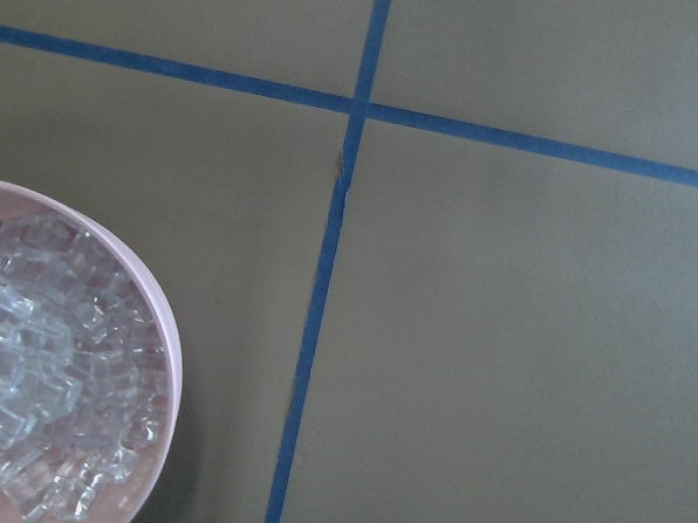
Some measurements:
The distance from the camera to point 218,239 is 13.6 inches.
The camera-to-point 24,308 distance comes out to 11.4 inches.
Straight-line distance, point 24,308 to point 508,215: 11.3 inches.
